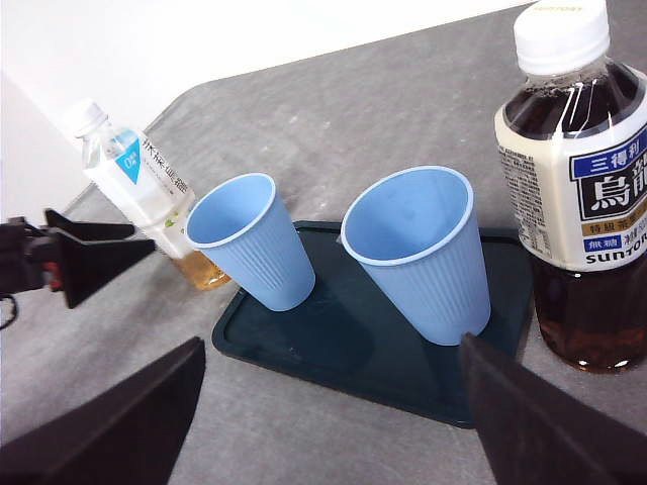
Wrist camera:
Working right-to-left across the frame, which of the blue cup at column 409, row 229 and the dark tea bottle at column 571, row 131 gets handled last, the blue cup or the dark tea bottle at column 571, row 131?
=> the blue cup
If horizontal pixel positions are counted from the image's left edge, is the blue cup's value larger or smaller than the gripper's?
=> larger
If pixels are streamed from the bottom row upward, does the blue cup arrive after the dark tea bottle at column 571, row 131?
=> no
